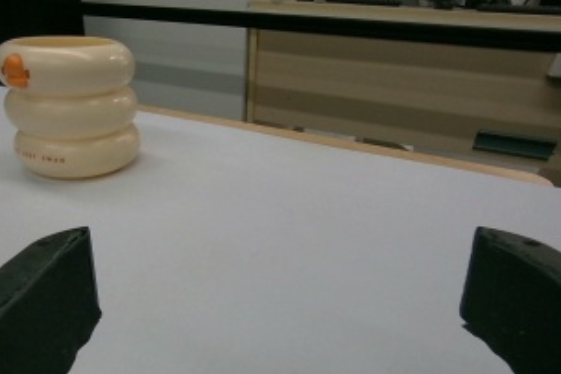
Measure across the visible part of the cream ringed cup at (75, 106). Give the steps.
Physical size ~ 9.7 cm
Endpoints: (5, 111), (134, 102)
Size in the image = sqrt((134 - 5)**2 + (111 - 102)**2) = 129 px
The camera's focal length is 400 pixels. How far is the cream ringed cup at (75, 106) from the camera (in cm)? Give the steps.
Depth = focal length * physical size / size in the image = 400 * 9.7 / 129 = 30.1 cm
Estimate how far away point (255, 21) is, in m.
1.112
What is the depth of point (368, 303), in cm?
21.2
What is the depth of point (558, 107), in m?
1.150
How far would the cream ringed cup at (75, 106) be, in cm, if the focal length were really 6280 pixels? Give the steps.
Depth = focal length * physical size / size in the image = 6280 * 9.7 / 129 = 472.2 cm
